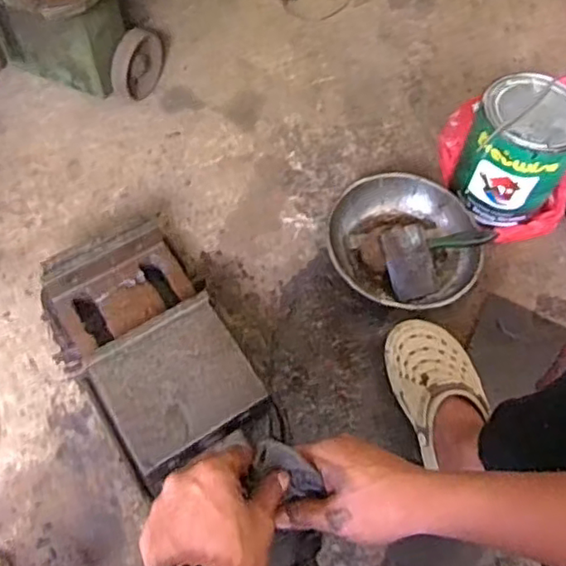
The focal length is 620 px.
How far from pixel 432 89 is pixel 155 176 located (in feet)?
1.95

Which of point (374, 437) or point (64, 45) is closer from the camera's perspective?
point (374, 437)

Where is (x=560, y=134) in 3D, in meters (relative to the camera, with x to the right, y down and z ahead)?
(0.414, -0.222, 0.907)

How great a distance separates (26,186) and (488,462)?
0.88 meters

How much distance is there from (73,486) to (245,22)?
3.329 feet

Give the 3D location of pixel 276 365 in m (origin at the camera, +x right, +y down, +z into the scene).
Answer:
(-0.010, 0.124, 0.955)

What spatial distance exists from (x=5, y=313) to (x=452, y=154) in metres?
0.82

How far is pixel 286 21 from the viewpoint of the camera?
1.37 meters

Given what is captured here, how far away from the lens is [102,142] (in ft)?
3.83

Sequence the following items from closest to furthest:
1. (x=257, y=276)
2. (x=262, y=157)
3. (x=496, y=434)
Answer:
(x=496, y=434) < (x=257, y=276) < (x=262, y=157)

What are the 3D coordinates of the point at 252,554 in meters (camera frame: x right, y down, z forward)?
(-0.019, 0.166, 0.392)

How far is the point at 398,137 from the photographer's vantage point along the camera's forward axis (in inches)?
46.48

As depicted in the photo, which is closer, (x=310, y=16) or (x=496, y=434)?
(x=496, y=434)

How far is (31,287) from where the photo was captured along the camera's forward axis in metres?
1.02

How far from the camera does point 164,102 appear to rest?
121.2 cm

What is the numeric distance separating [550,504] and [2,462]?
0.75 m

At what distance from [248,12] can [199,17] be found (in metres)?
0.11

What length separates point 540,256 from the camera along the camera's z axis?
1059mm

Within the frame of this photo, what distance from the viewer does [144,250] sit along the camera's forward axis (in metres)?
0.93

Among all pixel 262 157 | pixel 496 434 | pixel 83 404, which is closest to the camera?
pixel 496 434

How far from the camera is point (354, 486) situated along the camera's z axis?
1.486 ft

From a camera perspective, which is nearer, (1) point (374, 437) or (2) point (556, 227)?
(1) point (374, 437)

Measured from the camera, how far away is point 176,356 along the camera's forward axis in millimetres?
825
